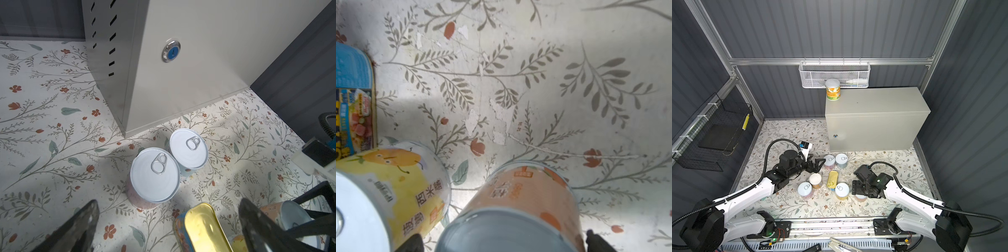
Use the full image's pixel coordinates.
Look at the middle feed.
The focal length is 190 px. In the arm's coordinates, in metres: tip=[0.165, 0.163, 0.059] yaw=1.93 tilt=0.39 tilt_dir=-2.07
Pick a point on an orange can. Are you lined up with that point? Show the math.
Orange can: pixel (520, 236)
Going straight down, the gripper lands at: (504, 245)
Gap right in the image ≈ 0.010 m
Gap up in the image ≈ 0.016 m
Image right, in the arm's axes = (cos(yaw), sin(yaw)) = (cos(1.93), sin(1.93)) = (-0.352, 0.936)
Image up, in the arm's axes = (-sin(yaw), cos(yaw)) = (-0.936, -0.352)
Move = gap right × image right + gap up × image up = 0.010 × (-0.352, 0.936) + 0.016 × (-0.936, -0.352) = (-0.018, 0.004) m
Target = tip + move = (0.165, 0.163) + (-0.018, 0.004) = (0.147, 0.167) m
Distance to move = √((-0.018)² + 0.004²) = 0.018 m
Lined up (within 0.02 m)? 0.018 < 0.02, so yes
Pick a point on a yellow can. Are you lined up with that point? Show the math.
Yellow can: pixel (365, 204)
Going straight down, the gripper lands at: (504, 245)
Gap right in the image ≈ -0.072 m
Gap up in the image ≈ 0.018 m
Image right, in the arm's axes = (cos(yaw), sin(yaw)) = (cos(1.93), sin(1.93)) = (-0.352, 0.936)
Image up, in the arm's axes = (-sin(yaw), cos(yaw)) = (-0.936, -0.352)
Move = gap right × image right + gap up × image up = -0.072 × (-0.352, 0.936) + 0.018 × (-0.936, -0.352) = (0.008, -0.074) m
Target = tip + move = (0.165, 0.163) + (0.008, -0.074) = (0.173, 0.089) m
Distance to move = √(0.008² + (-0.074)²) = 0.074 m
Lined up (within 0.02 m)? 0.074 ≥ 0.02, so no
